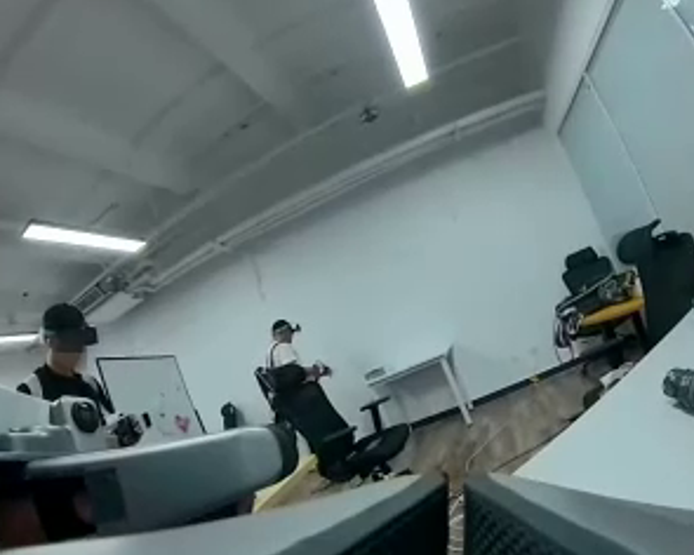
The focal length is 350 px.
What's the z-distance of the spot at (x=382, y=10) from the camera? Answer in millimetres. About 1814mm from the camera.
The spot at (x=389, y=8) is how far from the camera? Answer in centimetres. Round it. Estimated at 180cm.
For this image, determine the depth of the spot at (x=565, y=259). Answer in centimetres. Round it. The spot at (x=565, y=259) sits about 302cm away.
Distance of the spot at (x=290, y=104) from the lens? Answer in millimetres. That's 3485mm.
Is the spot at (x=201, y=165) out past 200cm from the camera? yes
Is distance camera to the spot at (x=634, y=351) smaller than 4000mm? yes
